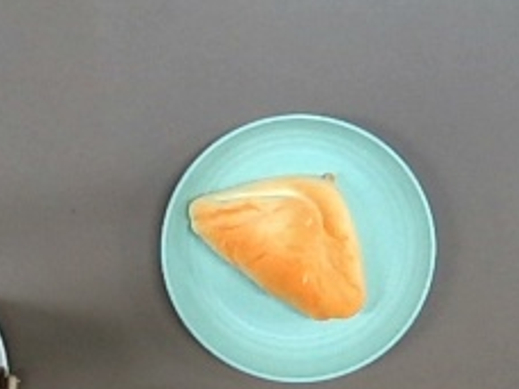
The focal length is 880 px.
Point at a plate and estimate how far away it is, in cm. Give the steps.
Position in the image: (235, 319)
Edge pixels: (160, 247), (433, 247)
Apparent size = 433 - 160 = 273 px
Actual size ~ 20.1 cm
Depth = focal length * actual size / apparent size = 880 * 20.1 / 273 = 64.8 cm
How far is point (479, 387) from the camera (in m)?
0.67
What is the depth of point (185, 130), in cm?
65.3
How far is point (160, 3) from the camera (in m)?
0.64
